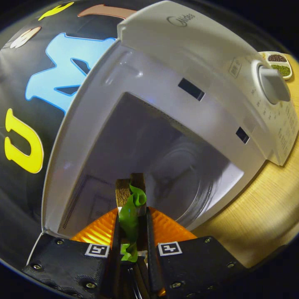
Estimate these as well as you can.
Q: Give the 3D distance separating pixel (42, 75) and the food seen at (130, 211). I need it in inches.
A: 22.4 inches
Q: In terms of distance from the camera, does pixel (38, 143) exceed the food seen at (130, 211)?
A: yes
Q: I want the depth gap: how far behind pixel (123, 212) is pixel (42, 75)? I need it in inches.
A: 8.1 inches
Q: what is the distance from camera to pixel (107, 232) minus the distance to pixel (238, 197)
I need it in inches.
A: -3.0 inches
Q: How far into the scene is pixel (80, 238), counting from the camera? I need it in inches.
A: 2.6 inches
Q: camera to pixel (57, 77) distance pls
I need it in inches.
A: 12.8 inches
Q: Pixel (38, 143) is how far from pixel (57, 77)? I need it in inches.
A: 12.5 inches
